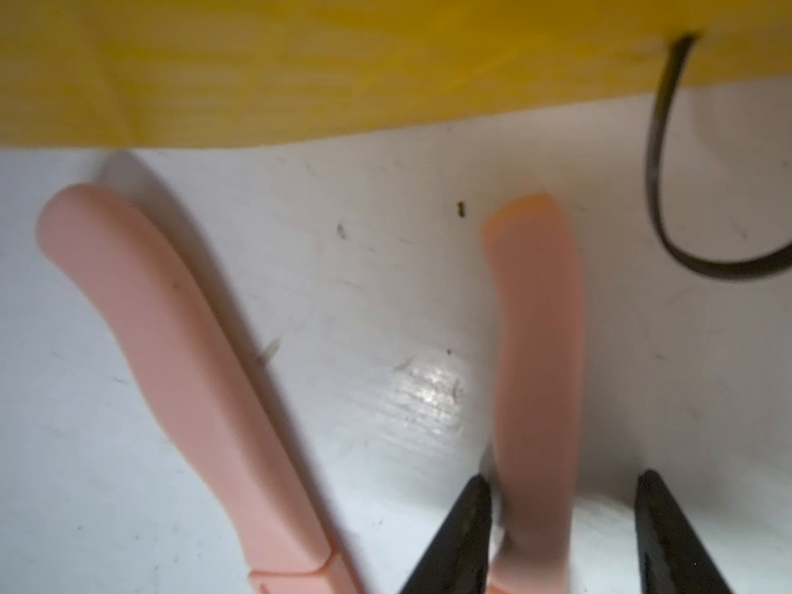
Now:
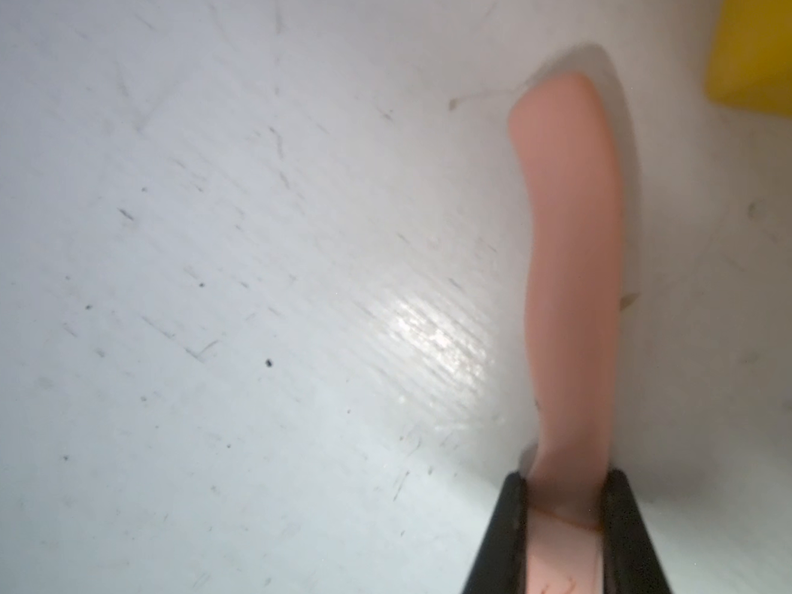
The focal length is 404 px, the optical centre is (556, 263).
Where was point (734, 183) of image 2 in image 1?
[313, 212]
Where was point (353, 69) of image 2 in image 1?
out of view
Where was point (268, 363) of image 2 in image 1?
out of view
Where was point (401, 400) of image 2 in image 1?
[125, 500]
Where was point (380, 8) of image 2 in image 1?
out of view
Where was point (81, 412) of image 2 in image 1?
out of view
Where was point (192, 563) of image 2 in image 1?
out of view
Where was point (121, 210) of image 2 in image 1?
out of view
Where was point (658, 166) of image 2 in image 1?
[244, 218]
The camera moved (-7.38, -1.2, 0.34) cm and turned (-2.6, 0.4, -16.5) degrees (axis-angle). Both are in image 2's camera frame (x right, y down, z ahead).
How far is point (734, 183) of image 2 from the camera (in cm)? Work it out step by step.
Same point in image 1: (313, 212)
Lens distortion: small
Corrected for the turn = (313, 212) rotated by (2.6, -0.4, 16.5) degrees = (334, 125)
Parallax in x = 334 - 734 = -400 px
Pixels from centre = 334 - 556 = -222 px
Depth = (focal length · move right - pixels from centre · move ahead) / parallax = (404 · (-7.38) - (-222) · 0.34) / (-400) = (-2981.52 - (-75.48)) / (-400) = -2906.04 / (-400) = 7.3 cm
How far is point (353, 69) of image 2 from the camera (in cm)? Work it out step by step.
Same point in image 1: out of view, so can't triangulate
Depth by eye ≈ 7.3 cm
